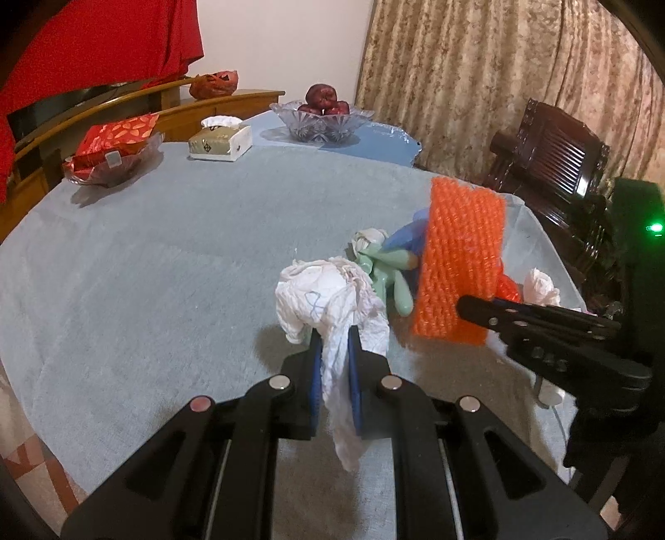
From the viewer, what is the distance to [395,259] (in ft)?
0.685

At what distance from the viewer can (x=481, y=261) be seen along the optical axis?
0.168 metres

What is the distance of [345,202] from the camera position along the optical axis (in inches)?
13.78

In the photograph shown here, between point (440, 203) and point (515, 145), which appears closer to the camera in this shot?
point (440, 203)

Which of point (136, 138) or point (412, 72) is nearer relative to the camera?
point (136, 138)

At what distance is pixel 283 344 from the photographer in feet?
0.614

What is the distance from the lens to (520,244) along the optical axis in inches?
13.16

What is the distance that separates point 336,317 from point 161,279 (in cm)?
20.1

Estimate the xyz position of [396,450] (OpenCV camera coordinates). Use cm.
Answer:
(1.6, 4.6, 5.3)

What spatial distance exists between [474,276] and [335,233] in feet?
0.559

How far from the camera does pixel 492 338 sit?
20.7cm

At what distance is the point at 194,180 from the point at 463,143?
2.118m

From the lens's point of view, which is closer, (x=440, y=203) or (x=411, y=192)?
(x=440, y=203)

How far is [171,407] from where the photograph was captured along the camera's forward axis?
13.3cm

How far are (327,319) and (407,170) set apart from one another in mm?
410

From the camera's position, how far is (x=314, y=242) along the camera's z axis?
0.916 feet

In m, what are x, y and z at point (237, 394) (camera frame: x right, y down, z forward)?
(-0.067, 0.084, 0.152)

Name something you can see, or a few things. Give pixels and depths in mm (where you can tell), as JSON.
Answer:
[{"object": "dark wooden chair", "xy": [553, 166]}, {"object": "grey tablecloth", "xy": [166, 249], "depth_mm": 245}, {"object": "glass fruit bowl", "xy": [322, 121]}, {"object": "crumpled white tissue", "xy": [328, 299], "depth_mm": 119}, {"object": "red packet", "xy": [118, 135]}, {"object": "tissue box", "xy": [220, 141], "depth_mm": 415}]
